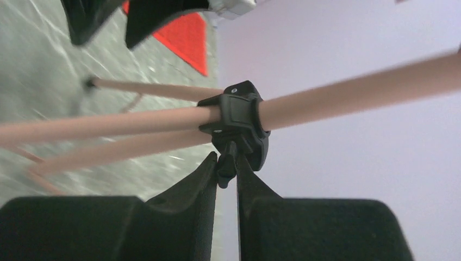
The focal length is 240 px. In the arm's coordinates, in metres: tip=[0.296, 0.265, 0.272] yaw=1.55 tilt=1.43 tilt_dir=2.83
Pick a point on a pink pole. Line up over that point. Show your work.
Pink pole: at (426, 79)
Spot straight below the gripper: (225, 159)
Gap right in the image ≈ -0.008 m, ignoring height (the point only appears right of the landing spot because of the viewpoint)
Gap up in the image ≈ 0.022 m
Image right, in the arm's axes = (cos(yaw), sin(yaw)) = (cos(1.55), sin(1.55)) = (0.021, 1.000)
Image up, in the arm's axes = (-sin(yaw), cos(yaw)) = (-1.000, 0.021)
Move = gap right × image right + gap up × image up = -0.008 × (0.021, 1.000) + 0.022 × (-1.000, 0.021) = (-0.022, -0.008) m
Goal = tip + move = (0.296, 0.265) + (-0.022, -0.008) = (0.274, 0.257) m
Distance to move = √((-0.022)² + (-0.008)²) = 0.023 m
Lined up already (within 0.02 m)? 0.023 ≥ 0.02, so no
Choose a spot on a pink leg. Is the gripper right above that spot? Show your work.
Pink leg: at (181, 119)
Spot straight below the gripper: (225, 159)
Gap right in the image ≈ -0.036 m
Gap up in the image ≈ 0.013 m
Image right, in the arm's axes = (cos(yaw), sin(yaw)) = (cos(1.55), sin(1.55)) = (0.021, 1.000)
Image up, in the arm's axes = (-sin(yaw), cos(yaw)) = (-1.000, 0.021)
Move = gap right × image right + gap up × image up = -0.036 × (0.021, 1.000) + 0.013 × (-1.000, 0.021) = (-0.014, -0.036) m
Goal = tip + move = (0.296, 0.265) + (-0.014, -0.036) = (0.282, 0.229) m
Distance to move = √((-0.014)² + (-0.036)²) = 0.039 m
Lined up (within 0.02 m)? 0.039 ≥ 0.02, so no
